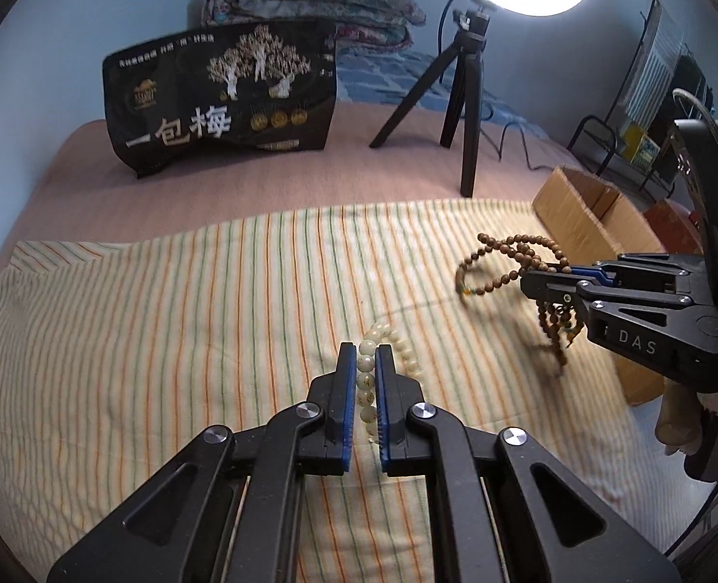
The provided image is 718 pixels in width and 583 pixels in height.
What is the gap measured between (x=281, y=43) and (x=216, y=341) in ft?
0.841

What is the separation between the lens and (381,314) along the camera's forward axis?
18.2 cm

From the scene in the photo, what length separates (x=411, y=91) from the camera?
260 mm

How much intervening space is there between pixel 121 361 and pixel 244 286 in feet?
0.311

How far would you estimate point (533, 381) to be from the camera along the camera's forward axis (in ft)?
0.550

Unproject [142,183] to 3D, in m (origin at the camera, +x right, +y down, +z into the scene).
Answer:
(-0.215, -0.103, 0.221)

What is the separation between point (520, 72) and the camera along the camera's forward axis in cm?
119.6

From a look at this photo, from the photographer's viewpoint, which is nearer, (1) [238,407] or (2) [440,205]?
(1) [238,407]

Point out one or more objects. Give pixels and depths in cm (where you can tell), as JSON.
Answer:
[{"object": "striped cloth", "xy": [170, 335], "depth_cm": 14.7}, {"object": "cream bead bracelet", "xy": [368, 383]}, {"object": "necklace", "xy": [511, 263]}]

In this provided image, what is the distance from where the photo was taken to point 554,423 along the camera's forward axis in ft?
0.495

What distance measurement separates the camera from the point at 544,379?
16.9 centimetres

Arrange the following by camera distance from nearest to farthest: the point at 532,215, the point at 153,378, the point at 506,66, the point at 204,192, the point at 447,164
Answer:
the point at 153,378
the point at 204,192
the point at 532,215
the point at 447,164
the point at 506,66

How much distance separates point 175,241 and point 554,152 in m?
0.656

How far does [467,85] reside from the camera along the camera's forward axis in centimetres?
22.3

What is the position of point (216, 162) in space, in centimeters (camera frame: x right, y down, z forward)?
(-14.5, -12.8, 25.3)

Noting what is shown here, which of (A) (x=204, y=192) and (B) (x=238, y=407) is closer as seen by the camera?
(B) (x=238, y=407)

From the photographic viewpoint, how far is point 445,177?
0.992 ft

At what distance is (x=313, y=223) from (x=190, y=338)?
12.1cm
